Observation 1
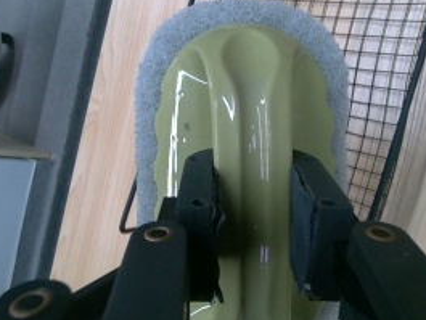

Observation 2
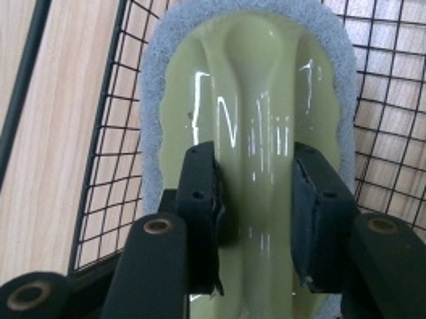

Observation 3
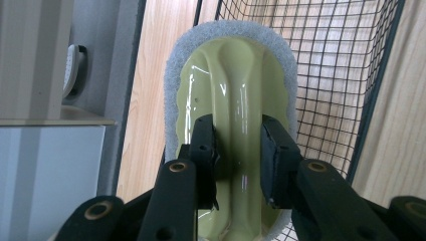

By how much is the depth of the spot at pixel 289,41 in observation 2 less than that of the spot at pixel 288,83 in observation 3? 33 mm
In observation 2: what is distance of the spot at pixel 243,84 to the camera ~90 mm
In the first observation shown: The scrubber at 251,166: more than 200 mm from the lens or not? No
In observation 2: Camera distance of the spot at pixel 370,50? ~168 mm
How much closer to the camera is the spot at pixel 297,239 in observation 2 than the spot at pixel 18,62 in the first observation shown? 1596 mm
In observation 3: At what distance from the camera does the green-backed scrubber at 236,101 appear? ~91 mm
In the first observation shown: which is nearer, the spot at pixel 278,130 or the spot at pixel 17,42 The spot at pixel 278,130
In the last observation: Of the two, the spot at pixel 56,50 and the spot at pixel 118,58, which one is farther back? The spot at pixel 118,58
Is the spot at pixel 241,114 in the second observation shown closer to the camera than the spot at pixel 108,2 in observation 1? Yes
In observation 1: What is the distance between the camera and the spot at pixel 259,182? ~90 mm
